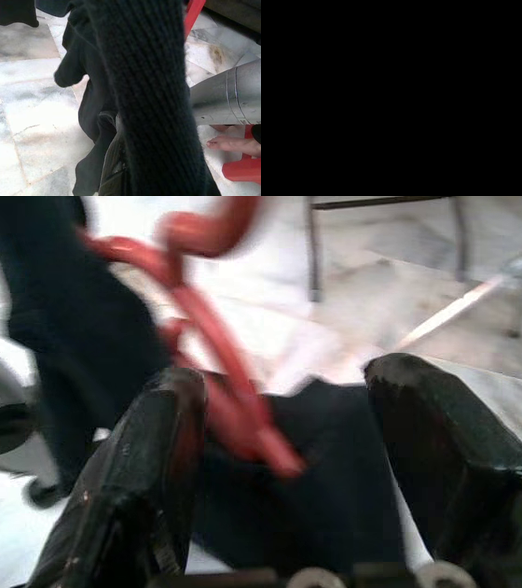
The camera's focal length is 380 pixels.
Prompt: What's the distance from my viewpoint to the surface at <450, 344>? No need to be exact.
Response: About 39 in.

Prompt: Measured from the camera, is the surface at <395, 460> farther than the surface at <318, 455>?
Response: No.

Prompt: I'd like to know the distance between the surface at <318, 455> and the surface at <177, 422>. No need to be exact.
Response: About 2 in.

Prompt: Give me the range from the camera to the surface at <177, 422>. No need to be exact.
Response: About 3 in.

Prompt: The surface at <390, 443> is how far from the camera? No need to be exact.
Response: About 3 in.

